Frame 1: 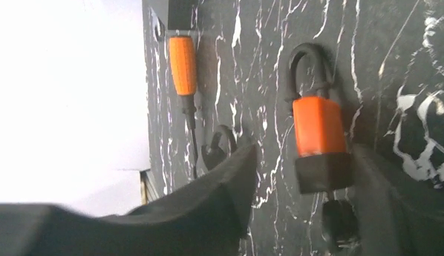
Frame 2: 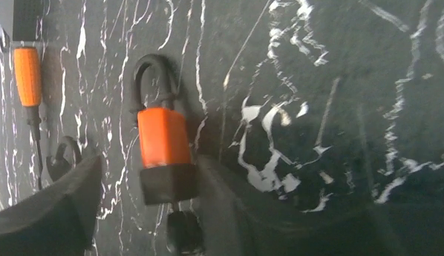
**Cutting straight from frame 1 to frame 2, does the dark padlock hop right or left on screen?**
left

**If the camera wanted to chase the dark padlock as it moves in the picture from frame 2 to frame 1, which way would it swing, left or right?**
right

